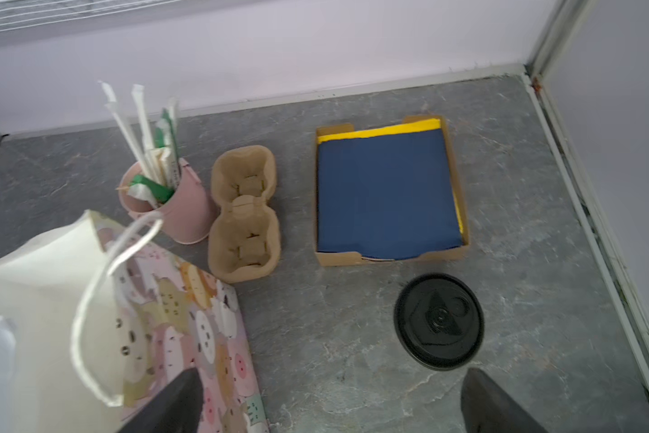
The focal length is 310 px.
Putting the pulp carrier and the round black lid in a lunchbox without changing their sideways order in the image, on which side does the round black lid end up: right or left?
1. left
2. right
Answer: 2
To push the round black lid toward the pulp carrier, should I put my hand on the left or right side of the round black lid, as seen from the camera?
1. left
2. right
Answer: 2
